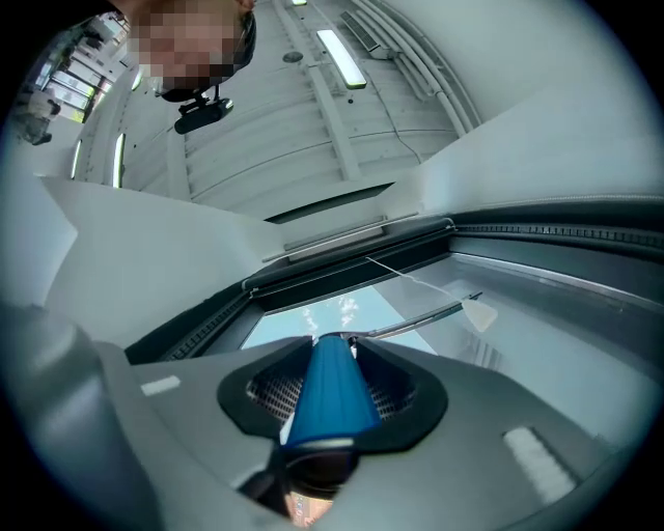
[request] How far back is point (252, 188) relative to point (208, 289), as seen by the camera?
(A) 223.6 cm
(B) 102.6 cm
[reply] B
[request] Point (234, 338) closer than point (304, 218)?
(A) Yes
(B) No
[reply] A
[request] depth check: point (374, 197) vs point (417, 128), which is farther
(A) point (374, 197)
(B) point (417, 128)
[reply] B
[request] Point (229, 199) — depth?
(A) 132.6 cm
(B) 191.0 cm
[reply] A
